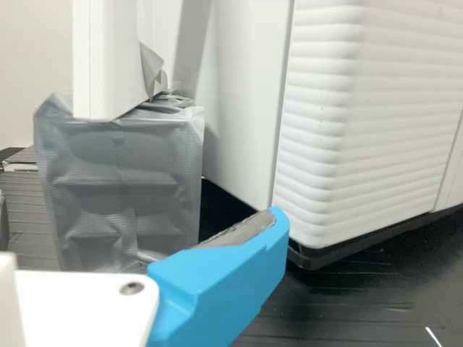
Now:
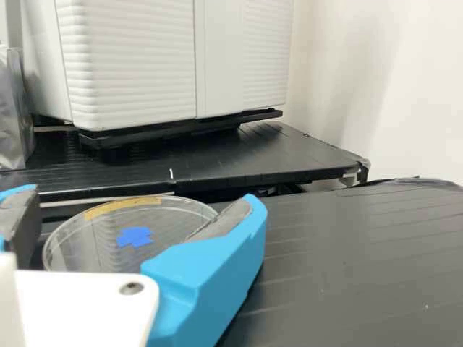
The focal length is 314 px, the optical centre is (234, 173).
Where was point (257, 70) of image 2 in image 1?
out of view
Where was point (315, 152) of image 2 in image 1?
out of view
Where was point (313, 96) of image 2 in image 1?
out of view
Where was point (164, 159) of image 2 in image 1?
[391, 286]
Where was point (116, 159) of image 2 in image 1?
[313, 271]
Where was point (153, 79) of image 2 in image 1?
[403, 166]
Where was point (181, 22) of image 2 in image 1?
out of view
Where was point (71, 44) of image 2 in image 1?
[309, 119]
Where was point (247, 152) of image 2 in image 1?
out of view
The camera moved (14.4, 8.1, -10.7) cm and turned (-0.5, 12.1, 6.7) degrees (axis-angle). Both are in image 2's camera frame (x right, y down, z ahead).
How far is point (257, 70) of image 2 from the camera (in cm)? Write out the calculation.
In image 1: out of view, so can't triangulate
Estimated depth ~ 42.3 cm
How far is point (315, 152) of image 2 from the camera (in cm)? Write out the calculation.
In image 1: out of view, so can't triangulate
Estimated depth ~ 36.1 cm
